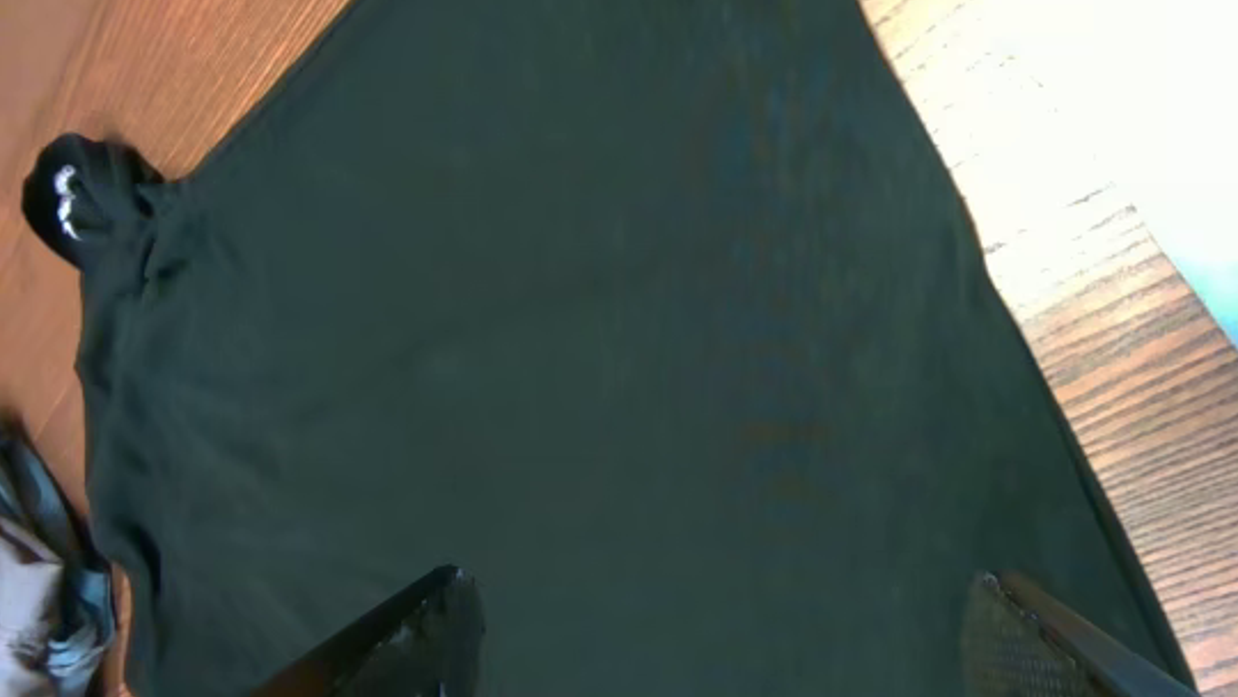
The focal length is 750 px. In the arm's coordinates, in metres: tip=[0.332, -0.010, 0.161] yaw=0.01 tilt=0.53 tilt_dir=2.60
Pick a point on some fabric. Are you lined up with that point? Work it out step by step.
Fabric: pixel (551, 326)
Going straight down, the gripper lands at: (953, 371)
Offset right in the picture ≈ -0.171 m
Offset up in the picture ≈ 0.002 m
Picture right, in the arm's axes = (cos(yaw), sin(yaw)) = (cos(0.01), sin(0.01)) = (1.000, 0.010)
Picture up, in the arm's axes = (-sin(yaw), cos(yaw)) = (-0.010, 1.000)
Move = offset right × picture right + offset up × picture up = -0.171 × (1.000, 0.010) + 0.002 × (-0.010, 1.000) = (-0.171, 0.000) m
New position = tip + move = (0.332, -0.010) + (-0.171, 0.000) = (0.161, -0.010) m
Length of the move = √((-0.171)² + 0.000²) = 0.171 m
Lined up (within 0.02 m)? 0.171 ≥ 0.02, so no
